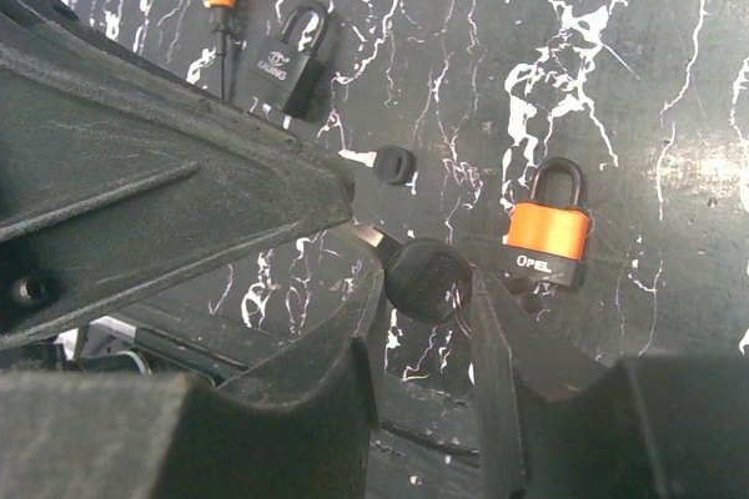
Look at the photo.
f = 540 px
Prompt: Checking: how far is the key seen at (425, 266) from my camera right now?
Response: 14.8 centimetres.

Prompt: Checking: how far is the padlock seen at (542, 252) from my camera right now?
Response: 29.8 centimetres.

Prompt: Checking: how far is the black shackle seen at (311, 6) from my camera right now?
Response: 41.4 centimetres.

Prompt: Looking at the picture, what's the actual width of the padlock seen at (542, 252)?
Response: About 4.2 centimetres.

